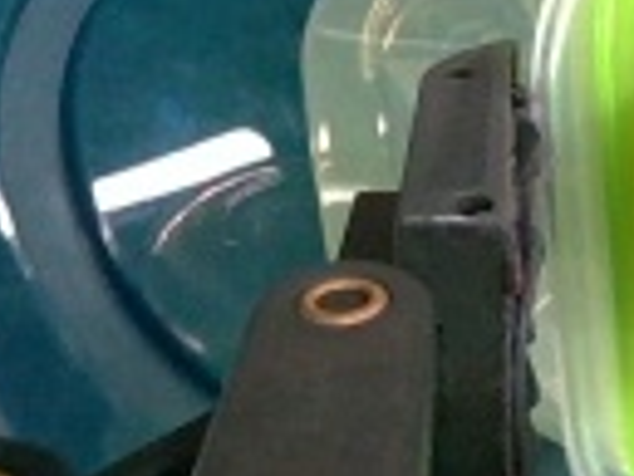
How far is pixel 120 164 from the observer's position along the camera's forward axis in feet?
0.527

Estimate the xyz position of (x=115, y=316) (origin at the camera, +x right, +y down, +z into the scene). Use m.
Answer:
(-0.026, 0.010, 0.149)

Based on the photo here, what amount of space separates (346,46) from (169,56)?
0.028 meters

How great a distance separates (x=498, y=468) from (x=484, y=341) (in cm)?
1.2

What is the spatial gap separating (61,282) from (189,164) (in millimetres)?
28

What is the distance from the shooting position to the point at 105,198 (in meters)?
0.157

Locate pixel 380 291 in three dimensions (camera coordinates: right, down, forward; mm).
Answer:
(4, 4, 72)

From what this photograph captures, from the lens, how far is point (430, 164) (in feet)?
0.276

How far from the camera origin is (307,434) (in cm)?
6.0

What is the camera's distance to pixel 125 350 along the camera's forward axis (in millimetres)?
147

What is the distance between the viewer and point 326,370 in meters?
0.065

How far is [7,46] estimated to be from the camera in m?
0.162

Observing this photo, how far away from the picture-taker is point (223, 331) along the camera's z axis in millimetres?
155

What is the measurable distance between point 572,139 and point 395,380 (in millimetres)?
42
